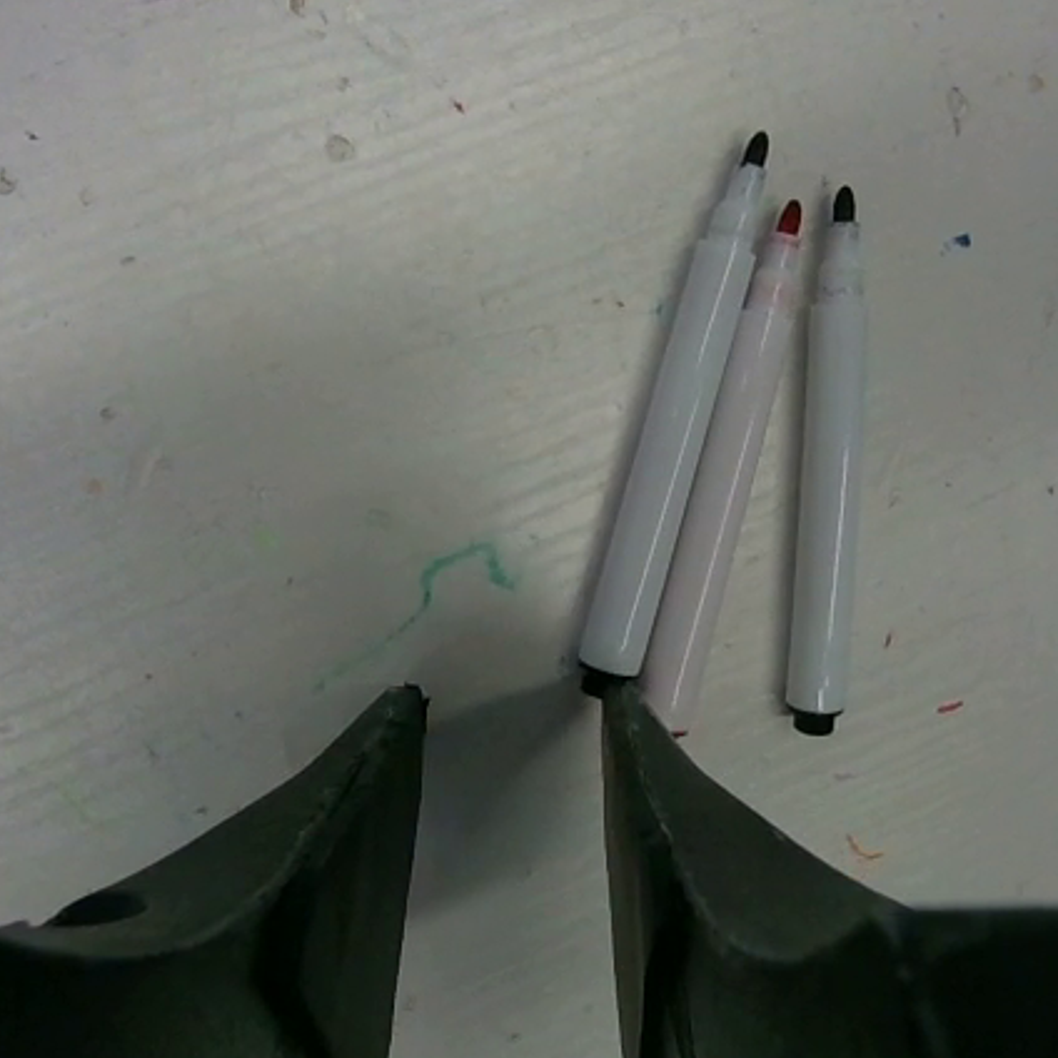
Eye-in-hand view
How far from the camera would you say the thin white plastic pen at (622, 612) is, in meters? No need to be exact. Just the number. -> 0.15
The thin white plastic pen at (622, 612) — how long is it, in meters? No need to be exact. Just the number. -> 0.09
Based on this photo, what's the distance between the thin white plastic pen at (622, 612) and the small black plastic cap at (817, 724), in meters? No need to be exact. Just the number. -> 0.04
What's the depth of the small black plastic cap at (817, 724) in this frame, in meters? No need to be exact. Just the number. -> 0.17
